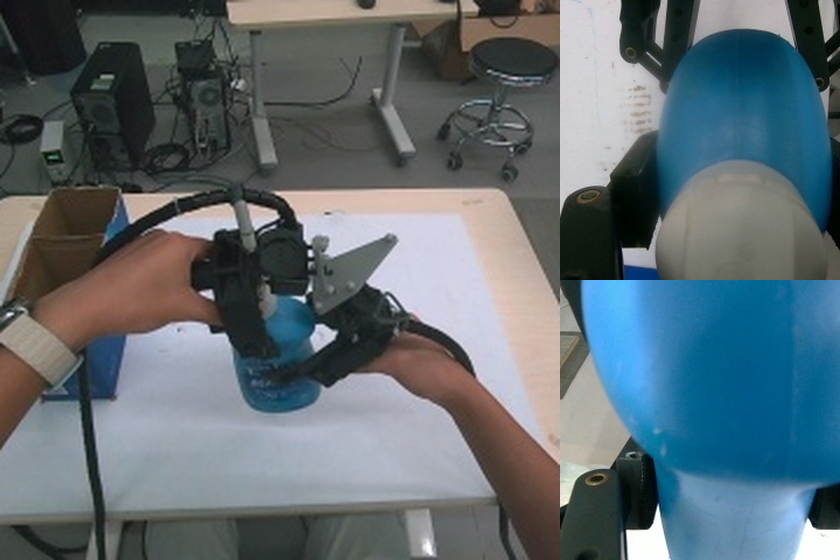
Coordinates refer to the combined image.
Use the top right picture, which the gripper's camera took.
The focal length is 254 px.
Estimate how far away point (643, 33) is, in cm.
9.0
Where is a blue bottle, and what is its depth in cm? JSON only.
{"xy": [743, 110], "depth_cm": 7.0}
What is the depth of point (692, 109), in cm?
7.7
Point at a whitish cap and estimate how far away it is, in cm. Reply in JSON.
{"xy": [741, 232], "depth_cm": 5.5}
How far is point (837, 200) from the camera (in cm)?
8.0
